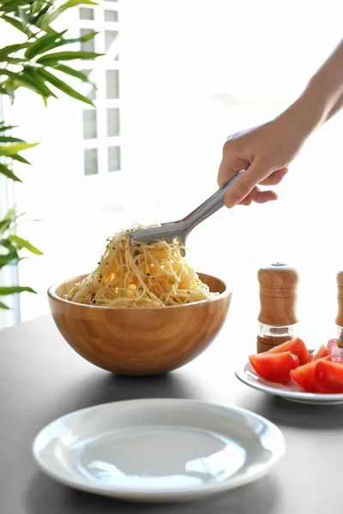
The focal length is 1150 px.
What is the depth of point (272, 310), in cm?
161.4
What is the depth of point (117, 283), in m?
1.542
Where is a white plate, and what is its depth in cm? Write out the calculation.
Location: (158, 449)
Edge pixels: (33, 451), (283, 447)
Size in pixels = sqrt((283 - 33)^2 + (451 - 447)^2) = 250 px
Real size ≈ 27.5 cm
Depth = focal length * real size / size in pixels = 1150 * 27.5 / 250 = 126.5 cm
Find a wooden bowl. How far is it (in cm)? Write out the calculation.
Location: (139, 330)
Edge pixels: (60, 331), (221, 326)
Size in pixels = sqrt((221 - 60)^2 + (331 - 326)^2) = 161 px
Real size ≈ 20.9 cm
Depth = focal length * real size / size in pixels = 1150 * 20.9 / 161 = 149.3 cm
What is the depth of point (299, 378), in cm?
143.4
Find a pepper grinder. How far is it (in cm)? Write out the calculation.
Location: (278, 305)
Edge pixels: (273, 347), (281, 262)
Size in pixels = sqrt((281 - 273)^2 + (347 - 262)^2) = 85 px
Real size ≈ 11.9 cm
Depth = focal length * real size / size in pixels = 1150 * 11.9 / 85 = 161.0 cm
